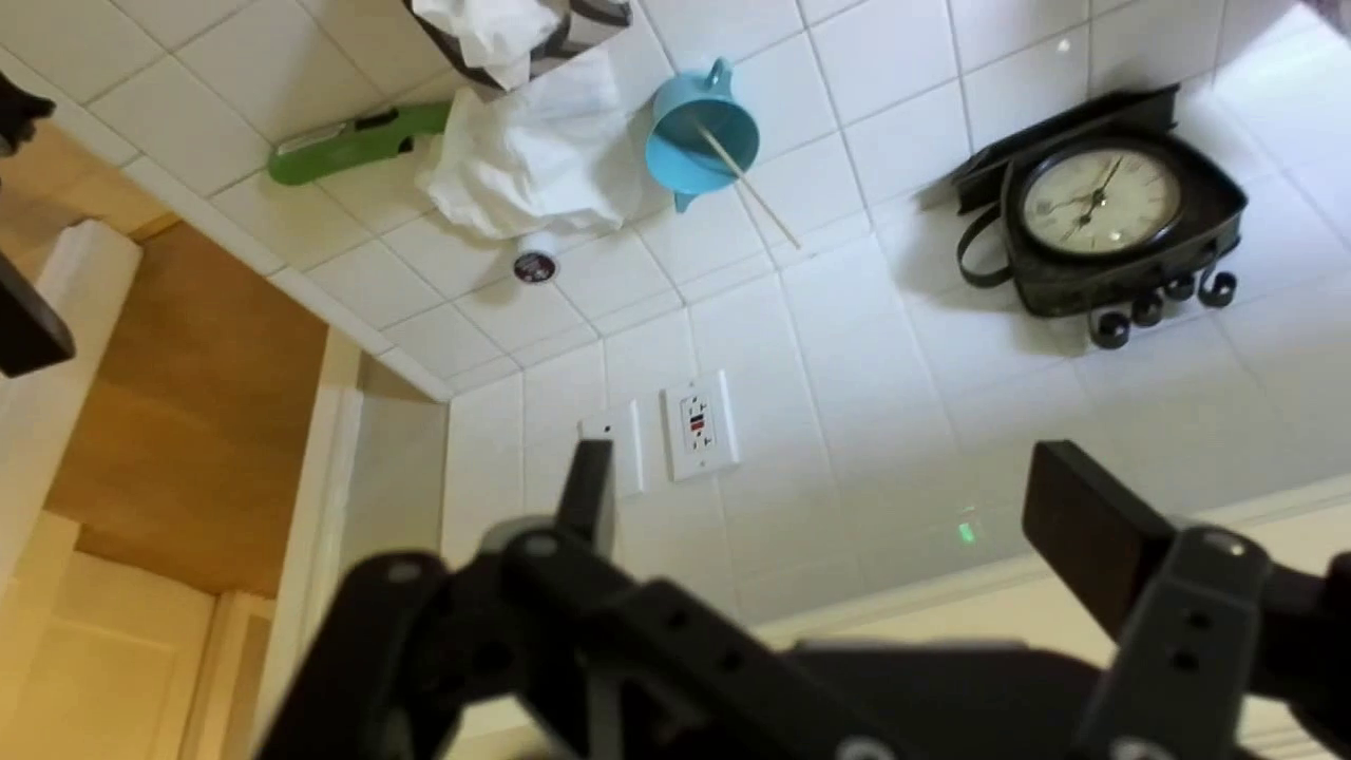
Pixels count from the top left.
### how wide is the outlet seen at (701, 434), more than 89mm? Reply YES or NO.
NO

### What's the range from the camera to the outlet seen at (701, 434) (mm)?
778mm

